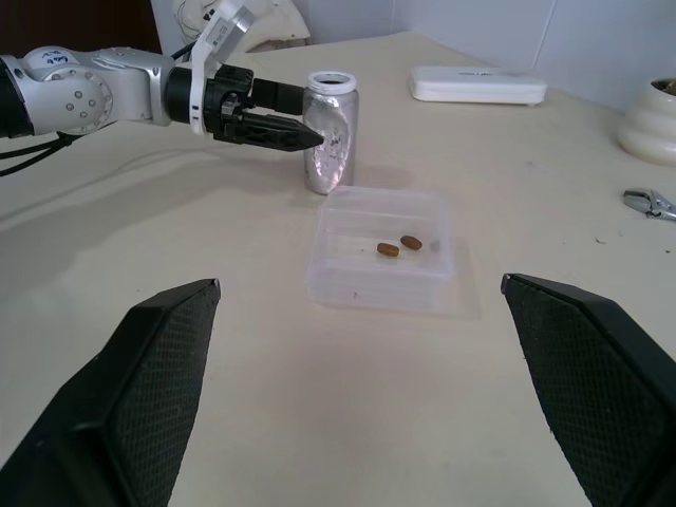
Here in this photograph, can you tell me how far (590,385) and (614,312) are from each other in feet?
0.044

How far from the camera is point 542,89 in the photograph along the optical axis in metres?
0.638

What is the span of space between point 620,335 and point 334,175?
361 mm

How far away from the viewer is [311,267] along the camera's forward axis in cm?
31.8

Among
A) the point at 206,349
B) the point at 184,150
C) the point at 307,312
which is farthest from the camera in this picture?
the point at 184,150

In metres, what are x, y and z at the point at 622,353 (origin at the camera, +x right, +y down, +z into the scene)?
(0.044, 0.016, 0.063)

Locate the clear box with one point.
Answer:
[381,248]

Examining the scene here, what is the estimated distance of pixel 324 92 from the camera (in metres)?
0.361

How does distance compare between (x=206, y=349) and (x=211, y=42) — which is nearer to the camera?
(x=206, y=349)

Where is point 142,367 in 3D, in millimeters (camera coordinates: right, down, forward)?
(-29, 18, 63)

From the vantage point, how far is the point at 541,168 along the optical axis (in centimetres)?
48.0

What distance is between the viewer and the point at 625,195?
426mm

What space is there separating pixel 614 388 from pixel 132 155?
51.5cm

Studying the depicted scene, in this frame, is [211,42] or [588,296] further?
[211,42]

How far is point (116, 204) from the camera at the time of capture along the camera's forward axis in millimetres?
402

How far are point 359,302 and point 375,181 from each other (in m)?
0.178

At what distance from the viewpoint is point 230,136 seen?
360 mm

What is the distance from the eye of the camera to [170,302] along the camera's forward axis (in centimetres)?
7.8
